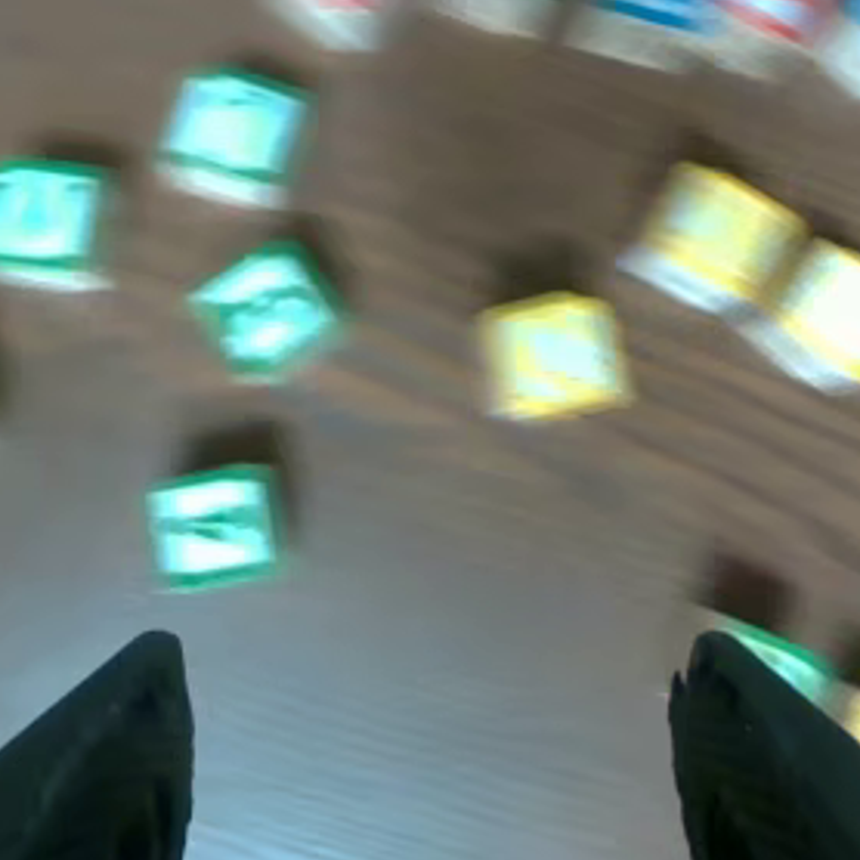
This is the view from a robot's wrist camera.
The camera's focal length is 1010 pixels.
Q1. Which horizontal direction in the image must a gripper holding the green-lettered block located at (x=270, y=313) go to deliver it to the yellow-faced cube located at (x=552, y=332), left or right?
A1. right

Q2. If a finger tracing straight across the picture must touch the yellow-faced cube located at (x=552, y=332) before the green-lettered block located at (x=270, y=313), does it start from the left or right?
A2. right

